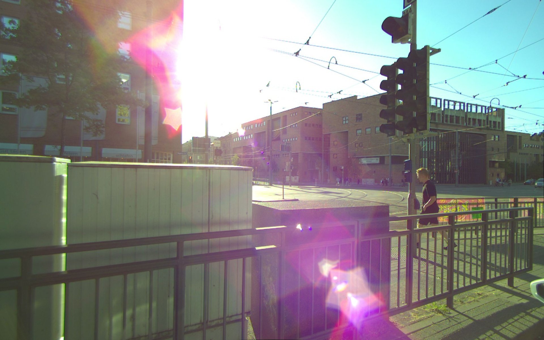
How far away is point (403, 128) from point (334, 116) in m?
71.9

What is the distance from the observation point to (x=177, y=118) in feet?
90.2

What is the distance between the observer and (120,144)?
25141 mm

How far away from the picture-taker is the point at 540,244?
20.4ft

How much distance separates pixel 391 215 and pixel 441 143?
64.3 metres

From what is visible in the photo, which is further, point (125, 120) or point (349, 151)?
point (349, 151)

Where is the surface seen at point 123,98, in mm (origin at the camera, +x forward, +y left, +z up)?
(12877, 6935, 3270)

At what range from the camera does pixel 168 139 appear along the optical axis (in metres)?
27.1

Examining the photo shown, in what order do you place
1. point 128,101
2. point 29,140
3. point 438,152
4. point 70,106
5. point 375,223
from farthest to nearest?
point 438,152, point 29,140, point 128,101, point 70,106, point 375,223

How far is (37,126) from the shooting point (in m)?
18.4

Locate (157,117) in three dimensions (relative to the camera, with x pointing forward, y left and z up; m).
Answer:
(26.64, 11.11, 5.03)

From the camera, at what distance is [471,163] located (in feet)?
223

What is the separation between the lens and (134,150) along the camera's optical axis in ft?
70.1

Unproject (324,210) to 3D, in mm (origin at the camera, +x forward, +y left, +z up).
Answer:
(12060, -2166, -1611)

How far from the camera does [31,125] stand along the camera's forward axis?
1836cm

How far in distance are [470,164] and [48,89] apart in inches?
3128

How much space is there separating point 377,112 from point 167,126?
2508 centimetres

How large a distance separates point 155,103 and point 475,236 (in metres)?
26.5

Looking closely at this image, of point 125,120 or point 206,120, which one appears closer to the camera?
point 125,120

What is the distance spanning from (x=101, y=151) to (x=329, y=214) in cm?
2170

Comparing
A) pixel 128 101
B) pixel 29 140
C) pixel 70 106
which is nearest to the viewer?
pixel 70 106

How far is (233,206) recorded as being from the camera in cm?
1346

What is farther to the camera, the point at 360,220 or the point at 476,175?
the point at 476,175
